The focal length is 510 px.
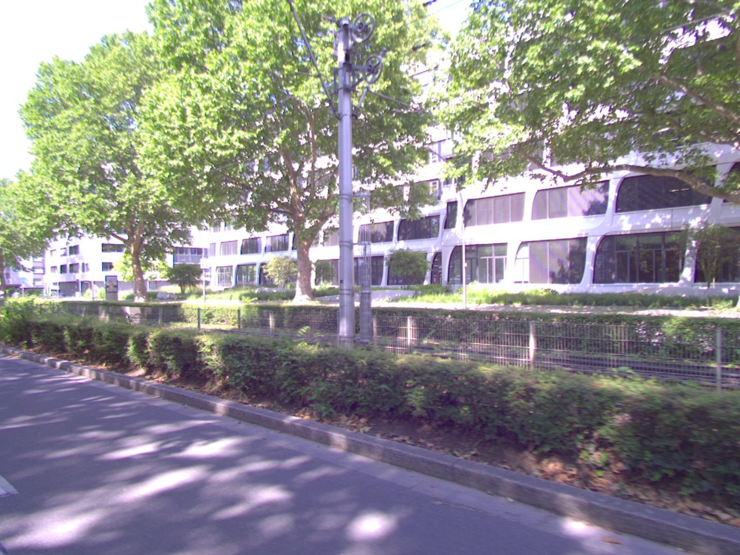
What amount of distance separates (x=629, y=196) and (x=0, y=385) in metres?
33.3

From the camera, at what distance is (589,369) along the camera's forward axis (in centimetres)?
815

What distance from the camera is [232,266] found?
72993 mm

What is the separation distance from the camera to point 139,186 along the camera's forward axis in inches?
1939

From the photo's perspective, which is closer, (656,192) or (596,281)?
(656,192)

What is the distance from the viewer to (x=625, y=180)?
32.0 metres

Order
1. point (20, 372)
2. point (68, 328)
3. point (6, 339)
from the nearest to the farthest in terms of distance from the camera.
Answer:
point (20, 372), point (68, 328), point (6, 339)

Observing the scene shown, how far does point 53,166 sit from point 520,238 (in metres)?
39.2

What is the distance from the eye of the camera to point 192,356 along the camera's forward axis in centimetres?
793

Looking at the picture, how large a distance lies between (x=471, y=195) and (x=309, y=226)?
13.3 meters

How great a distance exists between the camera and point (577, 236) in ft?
112

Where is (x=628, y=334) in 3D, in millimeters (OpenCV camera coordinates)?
(5190, 1112, 10087)

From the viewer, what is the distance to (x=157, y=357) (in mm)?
8601

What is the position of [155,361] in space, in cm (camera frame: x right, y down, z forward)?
(-365, 139, 871)

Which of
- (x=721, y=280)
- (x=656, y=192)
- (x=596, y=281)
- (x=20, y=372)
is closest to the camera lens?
(x=20, y=372)

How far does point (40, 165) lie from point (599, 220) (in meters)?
46.0

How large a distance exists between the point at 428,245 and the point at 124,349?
41.3m

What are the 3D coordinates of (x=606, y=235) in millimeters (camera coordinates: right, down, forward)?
(15387, -2632, 32737)

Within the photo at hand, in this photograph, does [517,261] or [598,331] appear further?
[517,261]

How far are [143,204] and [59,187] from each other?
6759 mm

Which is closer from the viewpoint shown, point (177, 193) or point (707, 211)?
point (707, 211)

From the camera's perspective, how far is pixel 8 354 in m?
12.6

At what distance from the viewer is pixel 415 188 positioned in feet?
107
